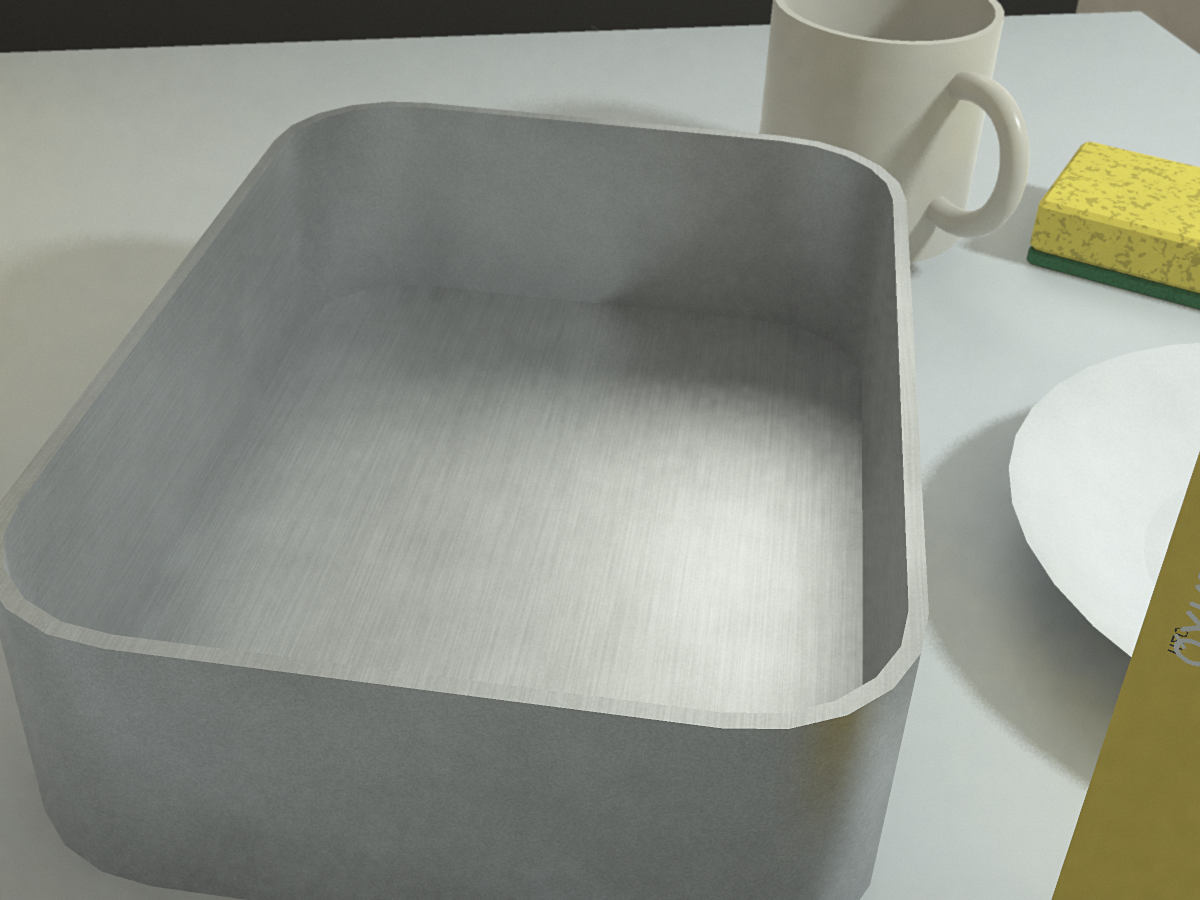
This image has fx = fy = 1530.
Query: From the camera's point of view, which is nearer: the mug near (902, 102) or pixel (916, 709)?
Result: pixel (916, 709)
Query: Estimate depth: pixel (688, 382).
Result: about 496 mm
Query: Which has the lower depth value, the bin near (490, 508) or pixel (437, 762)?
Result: pixel (437, 762)
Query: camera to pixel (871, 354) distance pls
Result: about 475 mm
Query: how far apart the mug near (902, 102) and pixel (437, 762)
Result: about 330 mm
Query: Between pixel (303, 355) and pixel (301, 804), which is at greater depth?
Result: pixel (303, 355)
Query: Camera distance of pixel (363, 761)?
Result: about 298 mm
